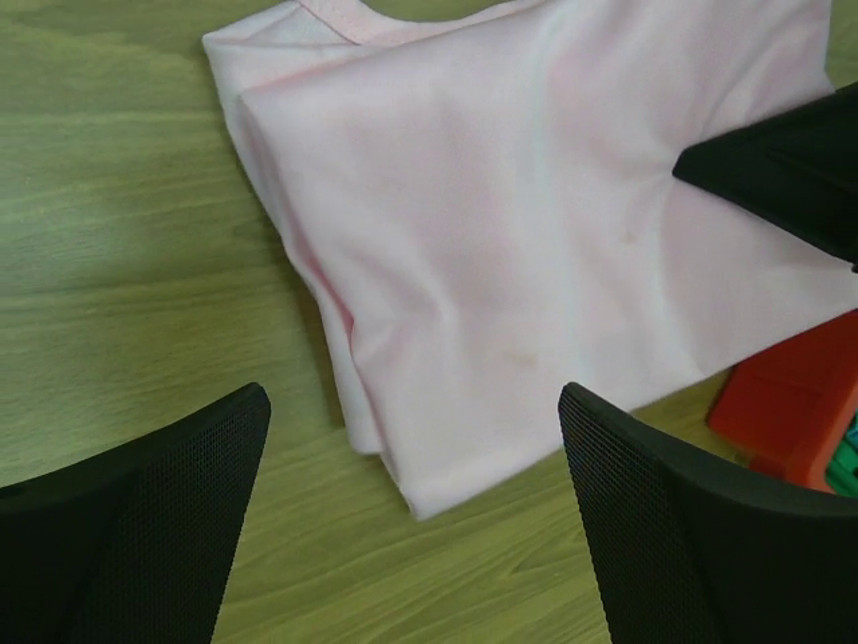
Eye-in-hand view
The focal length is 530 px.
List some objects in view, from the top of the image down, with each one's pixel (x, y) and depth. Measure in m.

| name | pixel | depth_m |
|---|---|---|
| green plastic object | [797, 169] | 0.209 |
| red plastic container | [790, 405] | 0.308 |

